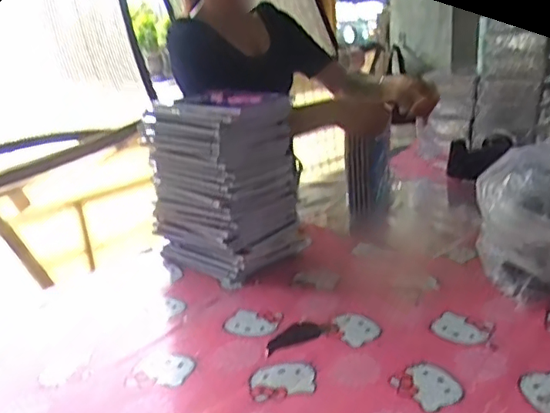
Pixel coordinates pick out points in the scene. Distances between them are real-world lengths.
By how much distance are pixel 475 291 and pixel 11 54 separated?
1.324 meters

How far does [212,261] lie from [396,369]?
39.4cm

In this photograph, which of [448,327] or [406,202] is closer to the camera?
[448,327]

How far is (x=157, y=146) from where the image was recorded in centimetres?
100.7

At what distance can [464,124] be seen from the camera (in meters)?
1.594

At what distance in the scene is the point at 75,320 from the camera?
0.885 metres

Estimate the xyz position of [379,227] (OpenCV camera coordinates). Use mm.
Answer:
(250, 51, 1382)

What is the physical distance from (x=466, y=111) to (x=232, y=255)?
111.7cm

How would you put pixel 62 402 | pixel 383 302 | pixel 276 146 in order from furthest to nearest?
pixel 276 146
pixel 383 302
pixel 62 402

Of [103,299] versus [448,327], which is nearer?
[448,327]

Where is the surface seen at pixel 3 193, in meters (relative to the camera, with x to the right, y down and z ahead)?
(-0.705, -0.033, 1.498)

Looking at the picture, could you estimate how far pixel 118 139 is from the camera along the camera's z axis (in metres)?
1.708

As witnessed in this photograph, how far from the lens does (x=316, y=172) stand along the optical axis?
2.550 metres

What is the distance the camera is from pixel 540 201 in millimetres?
831

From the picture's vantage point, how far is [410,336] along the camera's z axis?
78.4cm

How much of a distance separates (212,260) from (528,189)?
51.7 centimetres

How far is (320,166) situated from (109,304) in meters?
1.690

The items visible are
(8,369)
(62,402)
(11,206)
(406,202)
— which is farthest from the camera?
(11,206)

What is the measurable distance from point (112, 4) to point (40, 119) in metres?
0.418

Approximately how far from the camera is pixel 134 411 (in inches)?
26.71

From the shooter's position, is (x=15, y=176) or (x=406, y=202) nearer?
(x=406, y=202)

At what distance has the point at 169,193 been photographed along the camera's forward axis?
40.42 inches

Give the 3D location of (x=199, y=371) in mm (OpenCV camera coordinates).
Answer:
(-97, 212, 742)
